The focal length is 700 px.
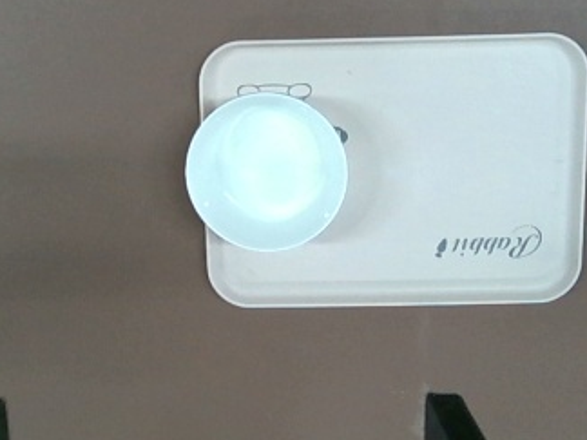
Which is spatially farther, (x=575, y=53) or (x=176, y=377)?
(x=176, y=377)

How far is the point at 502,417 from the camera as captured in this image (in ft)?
2.063

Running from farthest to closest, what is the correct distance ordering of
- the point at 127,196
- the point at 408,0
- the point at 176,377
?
1. the point at 176,377
2. the point at 127,196
3. the point at 408,0

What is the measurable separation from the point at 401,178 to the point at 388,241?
54 mm

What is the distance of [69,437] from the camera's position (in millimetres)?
634

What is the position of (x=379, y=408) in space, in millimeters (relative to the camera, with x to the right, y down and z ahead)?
(73, 160, 627)

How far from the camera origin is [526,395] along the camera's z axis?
2.047ft

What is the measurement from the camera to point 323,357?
2.016 feet

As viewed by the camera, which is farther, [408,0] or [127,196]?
[127,196]

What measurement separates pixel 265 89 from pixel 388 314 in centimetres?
21.5

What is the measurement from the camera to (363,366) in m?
0.617

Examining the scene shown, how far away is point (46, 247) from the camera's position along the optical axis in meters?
0.588

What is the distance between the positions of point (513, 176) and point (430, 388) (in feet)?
0.638

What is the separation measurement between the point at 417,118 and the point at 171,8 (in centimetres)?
21.4

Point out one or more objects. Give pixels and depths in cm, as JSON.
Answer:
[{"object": "tray", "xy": [475, 136], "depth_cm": 56.3}]

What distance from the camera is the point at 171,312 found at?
23.77 inches

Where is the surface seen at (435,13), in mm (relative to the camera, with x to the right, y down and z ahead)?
(111, -161, 538)

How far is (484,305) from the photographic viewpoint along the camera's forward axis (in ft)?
1.971
